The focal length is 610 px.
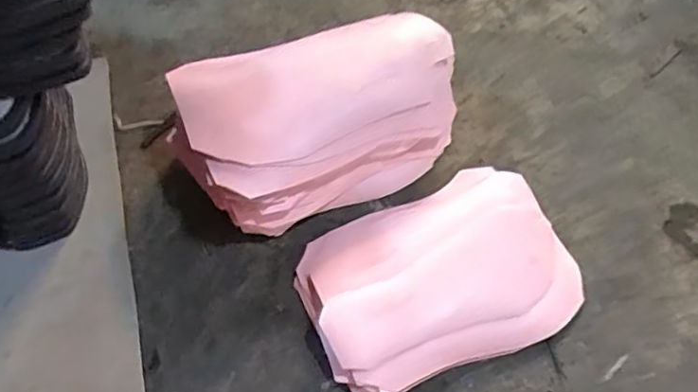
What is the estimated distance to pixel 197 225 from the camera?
66.2 centimetres

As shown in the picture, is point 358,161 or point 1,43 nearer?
point 1,43

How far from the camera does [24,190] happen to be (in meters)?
0.58

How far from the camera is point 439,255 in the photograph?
595 millimetres

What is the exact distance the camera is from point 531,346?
0.57 m

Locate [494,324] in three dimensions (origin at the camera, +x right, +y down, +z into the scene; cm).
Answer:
(13.3, 11.8, 56.6)

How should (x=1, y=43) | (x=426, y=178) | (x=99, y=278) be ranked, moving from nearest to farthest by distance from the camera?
(x=1, y=43) < (x=99, y=278) < (x=426, y=178)

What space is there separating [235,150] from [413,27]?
253mm

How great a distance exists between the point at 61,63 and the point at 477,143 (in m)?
0.45

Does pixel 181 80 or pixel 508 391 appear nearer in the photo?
pixel 508 391

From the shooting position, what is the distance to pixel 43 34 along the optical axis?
532 millimetres

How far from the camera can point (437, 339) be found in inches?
21.83

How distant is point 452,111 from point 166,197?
336mm

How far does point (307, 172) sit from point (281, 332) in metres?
0.16

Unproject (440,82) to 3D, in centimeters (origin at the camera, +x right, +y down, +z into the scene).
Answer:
(9.9, -12.3, 66.2)

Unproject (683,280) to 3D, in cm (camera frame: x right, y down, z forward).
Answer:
(32.2, 8.2, 60.4)

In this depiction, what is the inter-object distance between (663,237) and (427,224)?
0.788 ft

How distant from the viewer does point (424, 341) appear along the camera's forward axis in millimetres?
552

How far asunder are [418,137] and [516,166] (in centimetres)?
11.8

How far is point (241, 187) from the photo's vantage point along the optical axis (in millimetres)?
586

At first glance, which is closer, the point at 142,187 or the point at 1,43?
the point at 1,43

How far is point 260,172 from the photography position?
59.6 cm

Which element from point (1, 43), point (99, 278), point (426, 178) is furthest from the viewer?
point (426, 178)
